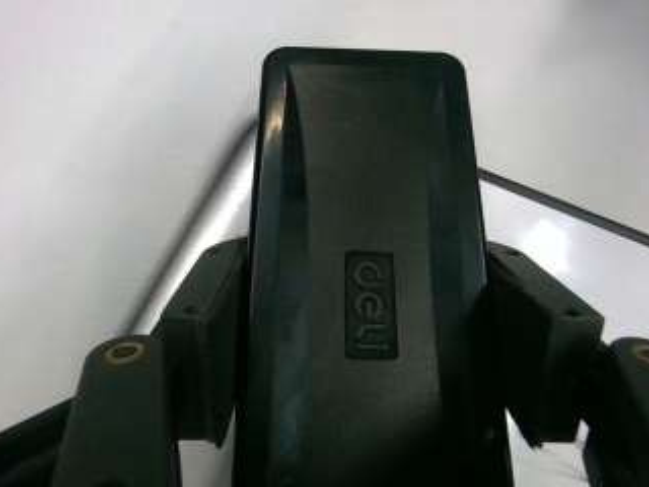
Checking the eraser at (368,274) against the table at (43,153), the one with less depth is the eraser.
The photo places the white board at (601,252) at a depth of 12.7 cm.
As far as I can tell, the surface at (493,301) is 7.9 cm from the camera.
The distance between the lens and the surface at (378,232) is 8.2 cm.
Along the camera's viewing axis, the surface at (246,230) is 12.5 cm out.
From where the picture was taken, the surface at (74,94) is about 14.3 cm away.
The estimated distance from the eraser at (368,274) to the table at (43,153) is 11.6 cm.
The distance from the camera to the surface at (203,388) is 6.6 cm.
